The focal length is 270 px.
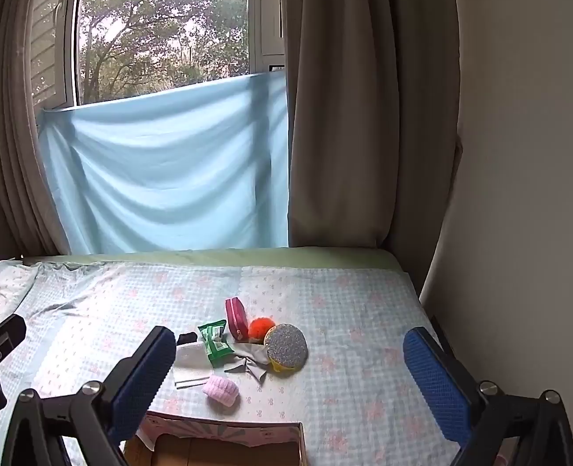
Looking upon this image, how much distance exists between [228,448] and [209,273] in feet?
1.84

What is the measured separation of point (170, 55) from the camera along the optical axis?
32.86 inches

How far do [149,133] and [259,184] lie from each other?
1.717 ft

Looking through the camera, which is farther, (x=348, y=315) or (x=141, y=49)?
(x=141, y=49)

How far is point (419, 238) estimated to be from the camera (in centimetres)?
91.8

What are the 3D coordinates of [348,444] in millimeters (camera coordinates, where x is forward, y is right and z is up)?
(396, 121, -406)

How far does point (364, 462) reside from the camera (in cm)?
35.5

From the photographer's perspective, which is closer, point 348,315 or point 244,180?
point 348,315

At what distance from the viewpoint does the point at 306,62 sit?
0.68 meters

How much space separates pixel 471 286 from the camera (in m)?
0.69

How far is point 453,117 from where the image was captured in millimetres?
692

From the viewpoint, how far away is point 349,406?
47.1 centimetres

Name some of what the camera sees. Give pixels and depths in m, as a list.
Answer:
- grey cloth (250, 359): 0.585 m
- pink knit roll (222, 389): 0.477 m
- green wipes pack (215, 339): 0.598 m
- magenta pouch (235, 312): 0.640 m
- glittery round sponge (286, 347): 0.575 m
- orange pompom (261, 327): 0.609 m

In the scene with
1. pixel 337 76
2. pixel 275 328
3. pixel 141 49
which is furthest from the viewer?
pixel 141 49

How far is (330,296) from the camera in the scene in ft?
2.51

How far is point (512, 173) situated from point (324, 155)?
0.57 metres

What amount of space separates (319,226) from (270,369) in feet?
1.80

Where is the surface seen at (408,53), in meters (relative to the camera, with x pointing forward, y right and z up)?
(0.643, 0.373, 0.568)
